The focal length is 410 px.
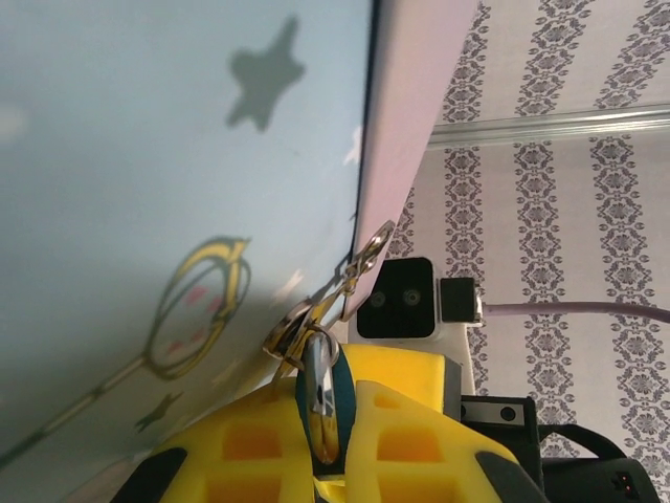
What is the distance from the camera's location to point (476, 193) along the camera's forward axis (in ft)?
2.698

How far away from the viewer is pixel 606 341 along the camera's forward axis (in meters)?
0.687

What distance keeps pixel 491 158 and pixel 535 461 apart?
0.774m

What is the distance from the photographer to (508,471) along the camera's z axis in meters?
0.059

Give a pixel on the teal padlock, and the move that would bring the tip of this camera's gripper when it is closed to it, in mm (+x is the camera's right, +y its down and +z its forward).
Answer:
[319,407], offset (-2, -8, -23)

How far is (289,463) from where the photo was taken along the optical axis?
60 mm

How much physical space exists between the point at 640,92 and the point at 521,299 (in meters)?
0.416

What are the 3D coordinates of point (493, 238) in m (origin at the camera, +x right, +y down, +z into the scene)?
(0.318, -0.032, 0.788)

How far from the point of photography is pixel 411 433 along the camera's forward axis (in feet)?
0.237

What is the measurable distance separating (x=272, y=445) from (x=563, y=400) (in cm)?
76.1

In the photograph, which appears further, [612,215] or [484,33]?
[612,215]

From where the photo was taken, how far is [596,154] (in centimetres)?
77.5

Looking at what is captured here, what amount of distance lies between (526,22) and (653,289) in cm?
48.5

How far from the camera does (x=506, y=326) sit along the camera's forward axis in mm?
737

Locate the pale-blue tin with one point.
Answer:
(158,157)

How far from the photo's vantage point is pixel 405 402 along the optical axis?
0.260ft

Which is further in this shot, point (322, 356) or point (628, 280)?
point (628, 280)

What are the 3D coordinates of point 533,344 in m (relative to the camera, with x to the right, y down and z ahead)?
(0.360, 0.156, 0.717)

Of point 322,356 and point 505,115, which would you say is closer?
point 322,356
